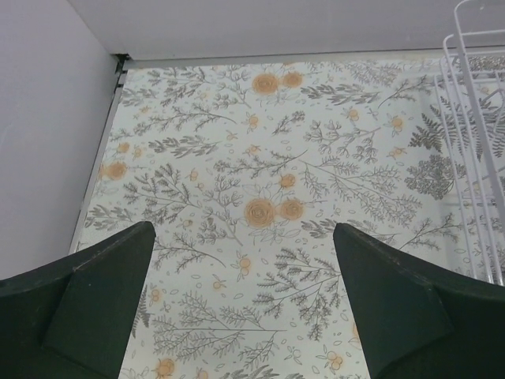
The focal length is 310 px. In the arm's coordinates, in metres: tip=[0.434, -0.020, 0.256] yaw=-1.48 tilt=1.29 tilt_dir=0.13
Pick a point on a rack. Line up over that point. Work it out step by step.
Rack: at (473, 158)
Where the gripper would land: (271, 287)
Offset right in the image: about 0.247 m
Offset up in the image: about 0.140 m
Image right, in the arm's axes = (cos(yaw), sin(yaw)) = (cos(-1.48), sin(-1.48)) = (0.091, -0.996)
Image up, in the arm's axes = (-sin(yaw), cos(yaw)) = (0.996, 0.091)
Move = offset right * image right + offset up * image up = 0.247 * (0.091, -0.996) + 0.140 * (0.996, 0.091) = (0.162, -0.233) m
Target = tip + move = (0.434, -0.020) + (0.162, -0.233) = (0.596, -0.253) m
Distance to move = sqrt(0.162^2 + (-0.233)^2) = 0.284 m
Lined up before moving (within 0.02 m)? 0.284 >= 0.02, so no
